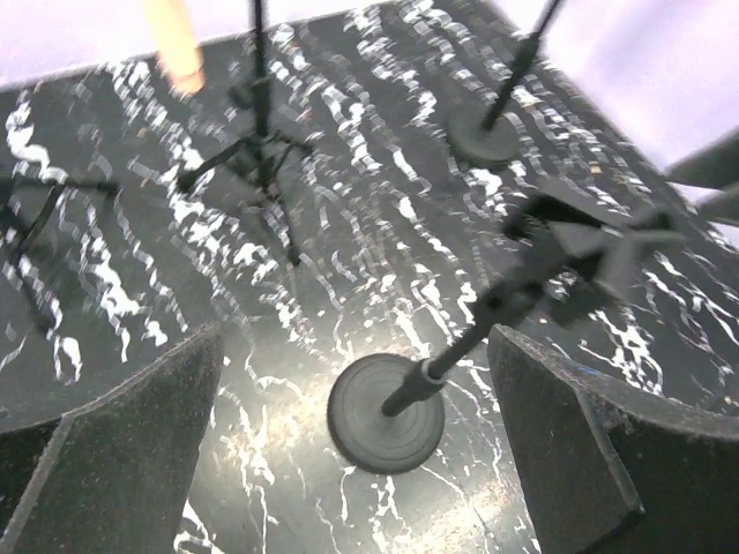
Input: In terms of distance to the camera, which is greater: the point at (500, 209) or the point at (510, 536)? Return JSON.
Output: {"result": "point at (500, 209)"}
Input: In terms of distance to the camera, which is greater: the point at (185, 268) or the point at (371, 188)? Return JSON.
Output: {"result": "point at (371, 188)"}
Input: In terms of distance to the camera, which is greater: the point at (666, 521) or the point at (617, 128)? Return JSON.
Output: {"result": "point at (617, 128)"}
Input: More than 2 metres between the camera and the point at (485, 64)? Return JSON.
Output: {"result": false}
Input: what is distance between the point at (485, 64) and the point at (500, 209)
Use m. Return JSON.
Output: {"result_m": 0.273}
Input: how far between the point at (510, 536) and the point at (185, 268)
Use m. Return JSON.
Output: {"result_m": 0.394}
